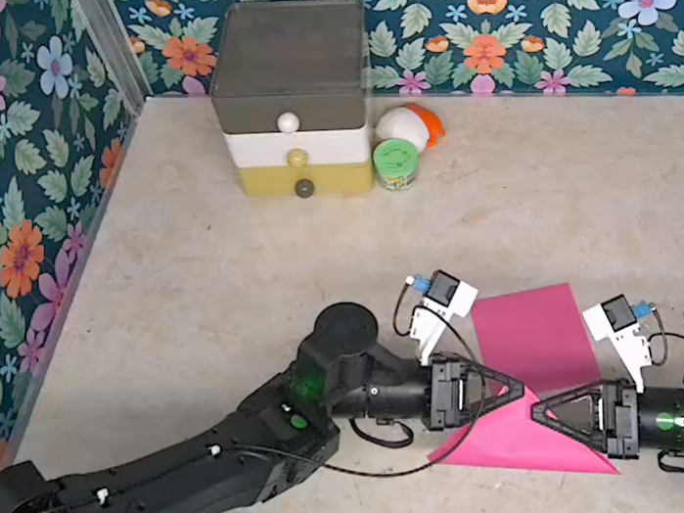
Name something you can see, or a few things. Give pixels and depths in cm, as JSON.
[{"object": "small drawer cabinet", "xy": [288, 93], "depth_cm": 94.9}, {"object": "green lidded can", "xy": [398, 161], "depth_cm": 107.6}, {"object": "orange white plush toy", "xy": [416, 123], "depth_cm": 111.8}]
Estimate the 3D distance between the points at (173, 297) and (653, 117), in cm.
80.2
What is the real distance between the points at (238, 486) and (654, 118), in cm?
88.9
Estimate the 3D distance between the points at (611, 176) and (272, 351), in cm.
57.0
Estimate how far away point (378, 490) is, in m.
0.833
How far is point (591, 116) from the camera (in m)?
1.203
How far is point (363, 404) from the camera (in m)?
0.665
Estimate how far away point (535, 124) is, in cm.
119.8
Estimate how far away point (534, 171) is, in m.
1.131
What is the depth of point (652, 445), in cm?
66.5
